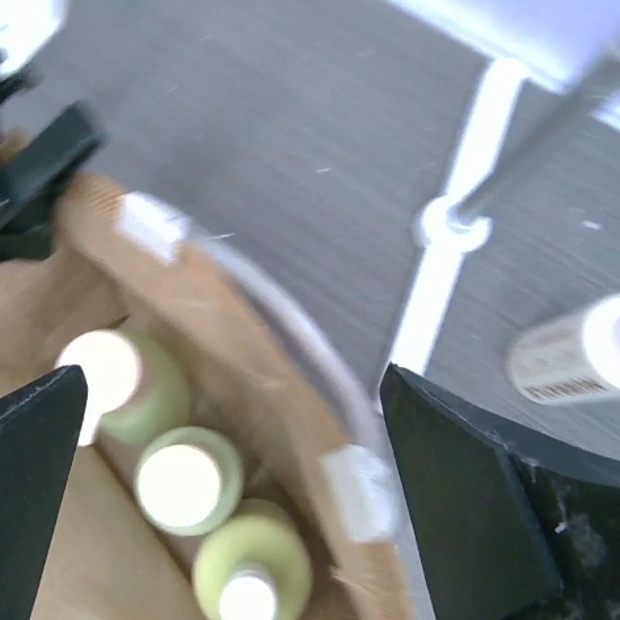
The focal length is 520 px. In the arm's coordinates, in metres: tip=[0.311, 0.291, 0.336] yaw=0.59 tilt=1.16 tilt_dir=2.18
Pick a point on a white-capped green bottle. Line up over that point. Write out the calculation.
White-capped green bottle: at (139, 389)
Spot straight below the gripper: (248, 436)
Gap right in the image ≈ -0.061 m
Gap up in the image ≈ 0.018 m
Image right, in the arm's axes = (cos(yaw), sin(yaw)) = (cos(0.59), sin(0.59)) = (0.831, 0.556)
Image up, in the arm's axes = (-sin(yaw), cos(yaw)) = (-0.556, 0.831)
Move = gap right × image right + gap up × image up = -0.061 × (0.831, 0.556) + 0.018 × (-0.556, 0.831) = (-0.061, -0.019) m
New position = tip + move = (0.311, 0.291) + (-0.061, -0.019) = (0.250, 0.272) m
Length of the move = √((-0.061)² + (-0.019)²) = 0.064 m
Lined up to begin with (within 0.02 m)? 0.064 ≥ 0.02, so no
